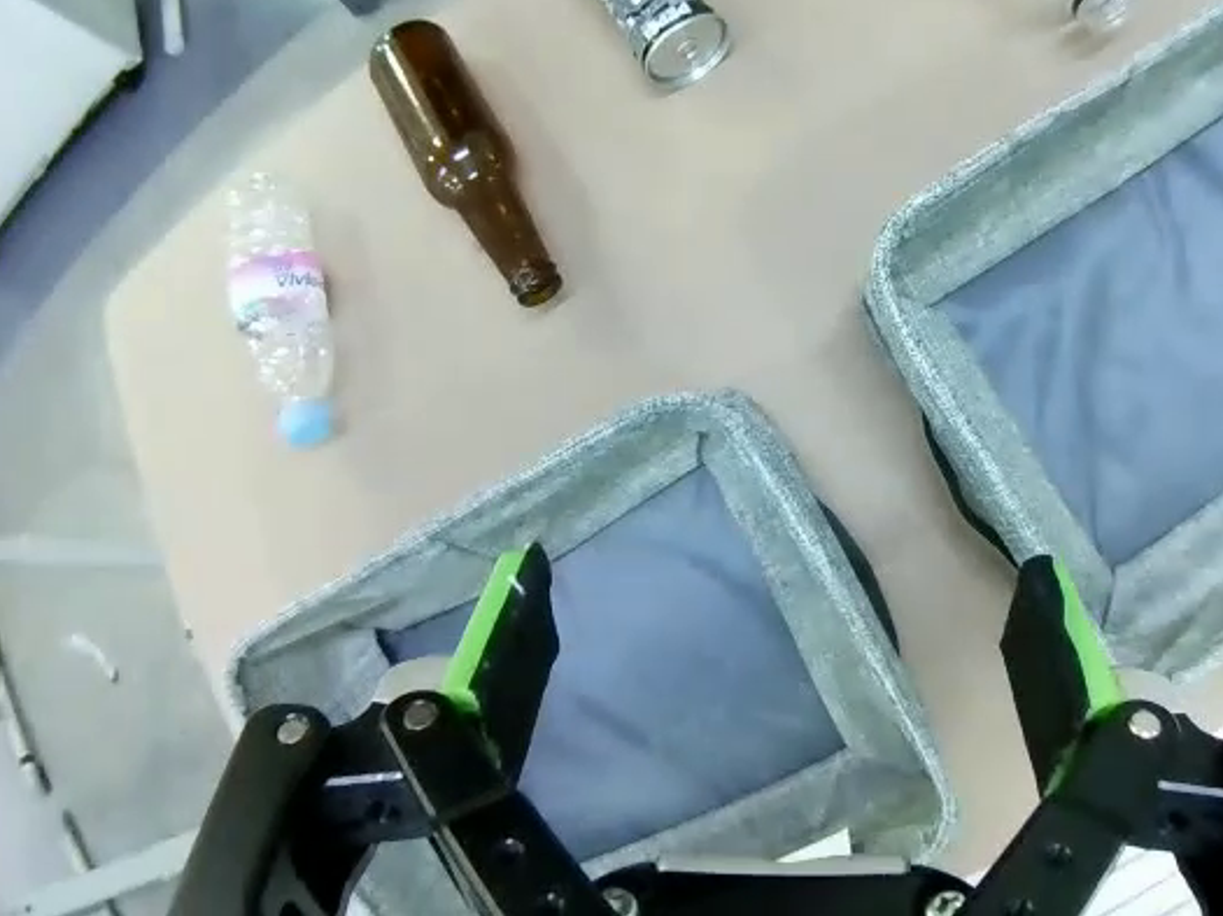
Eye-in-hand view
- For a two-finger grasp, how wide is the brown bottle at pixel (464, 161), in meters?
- Probably around 0.051 m.
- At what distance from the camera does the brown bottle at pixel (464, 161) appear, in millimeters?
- Close to 426 mm.
